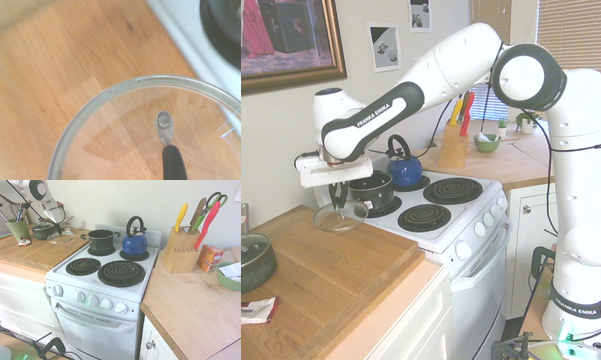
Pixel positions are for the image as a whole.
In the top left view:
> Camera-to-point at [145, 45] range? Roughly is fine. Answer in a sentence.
Measured from the camera, the point at [145, 45] is 30 centimeters away.
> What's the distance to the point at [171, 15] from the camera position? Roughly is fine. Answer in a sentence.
Seen from the camera, the point at [171, 15] lies at a depth of 31 centimeters.
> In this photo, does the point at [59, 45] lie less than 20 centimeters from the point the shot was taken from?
no
